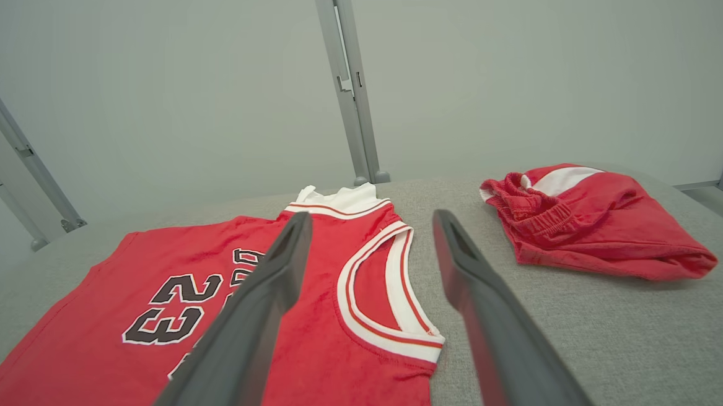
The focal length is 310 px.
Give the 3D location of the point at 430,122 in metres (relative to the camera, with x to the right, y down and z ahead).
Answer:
(0.169, -0.195, 0.737)

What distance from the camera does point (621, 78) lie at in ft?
2.140

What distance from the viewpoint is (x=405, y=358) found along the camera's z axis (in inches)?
8.52

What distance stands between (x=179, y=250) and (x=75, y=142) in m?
0.752

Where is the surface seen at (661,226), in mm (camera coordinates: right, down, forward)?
(243, 19, 238)

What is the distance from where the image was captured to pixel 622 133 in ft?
2.340

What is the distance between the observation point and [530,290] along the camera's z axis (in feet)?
0.827

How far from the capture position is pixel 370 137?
76.5cm

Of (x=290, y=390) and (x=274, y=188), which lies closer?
(x=290, y=390)

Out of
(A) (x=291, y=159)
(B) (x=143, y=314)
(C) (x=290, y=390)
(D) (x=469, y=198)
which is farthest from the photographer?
(A) (x=291, y=159)

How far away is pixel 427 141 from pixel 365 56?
25.2 cm

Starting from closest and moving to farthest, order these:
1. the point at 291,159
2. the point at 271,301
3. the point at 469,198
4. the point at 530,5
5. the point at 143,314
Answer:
the point at 271,301, the point at 143,314, the point at 469,198, the point at 530,5, the point at 291,159

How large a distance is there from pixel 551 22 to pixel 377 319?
0.705 m

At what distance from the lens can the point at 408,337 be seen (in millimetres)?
229

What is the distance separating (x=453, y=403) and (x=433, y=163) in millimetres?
652

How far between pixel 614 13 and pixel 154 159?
1151mm

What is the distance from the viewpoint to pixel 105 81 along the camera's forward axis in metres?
0.729

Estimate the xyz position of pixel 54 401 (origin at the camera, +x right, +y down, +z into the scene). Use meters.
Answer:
(-0.261, 0.170, 0.243)

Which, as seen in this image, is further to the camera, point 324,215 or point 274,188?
point 274,188

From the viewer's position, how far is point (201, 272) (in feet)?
1.140

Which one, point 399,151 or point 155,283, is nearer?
point 155,283

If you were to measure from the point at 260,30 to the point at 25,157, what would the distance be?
81.7 centimetres

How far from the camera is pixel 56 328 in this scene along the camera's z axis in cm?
31.6
